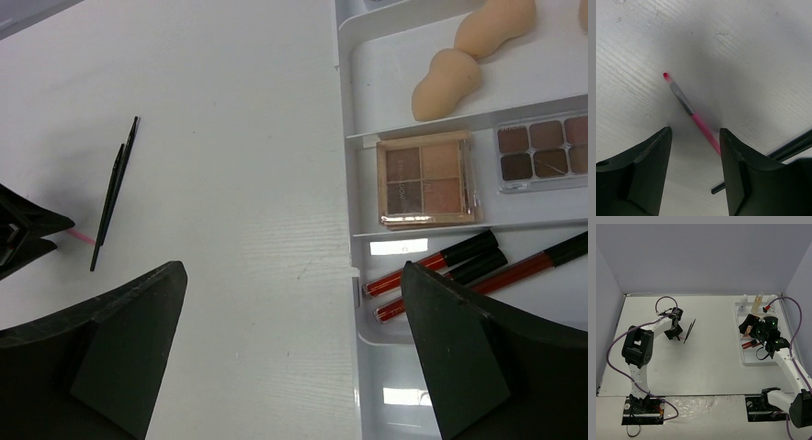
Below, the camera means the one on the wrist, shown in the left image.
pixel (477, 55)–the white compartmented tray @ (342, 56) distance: 4.1 inches
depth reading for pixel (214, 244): 14.6 inches
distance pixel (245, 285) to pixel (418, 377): 6.7 inches
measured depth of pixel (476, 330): 3.4 inches
